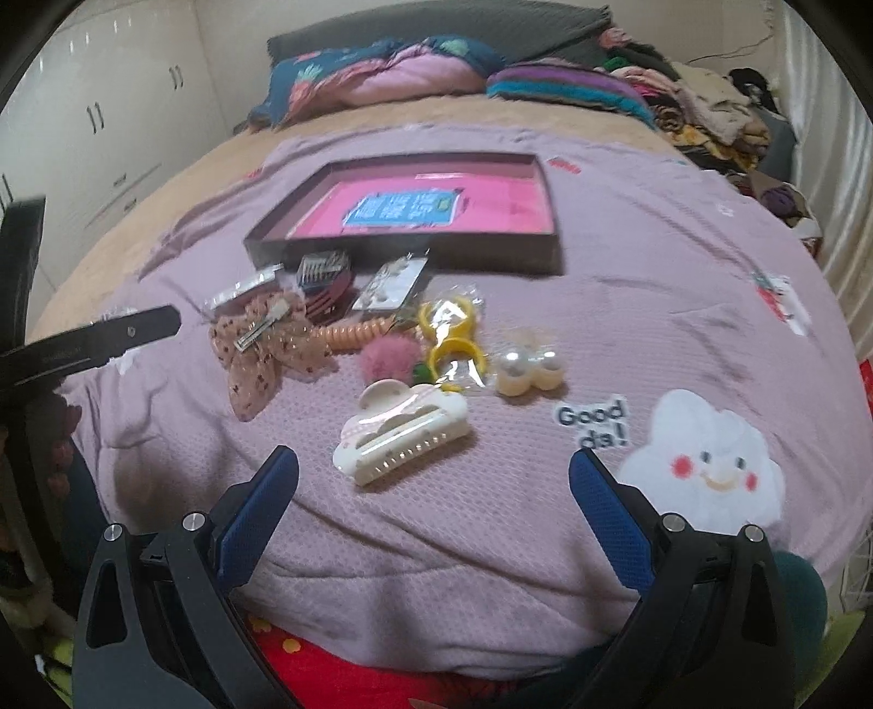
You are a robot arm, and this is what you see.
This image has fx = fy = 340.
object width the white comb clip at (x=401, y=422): 45 millimeters
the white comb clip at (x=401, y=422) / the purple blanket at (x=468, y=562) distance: 83 millimeters
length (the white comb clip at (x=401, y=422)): 71 millimeters
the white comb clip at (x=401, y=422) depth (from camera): 171 millimeters
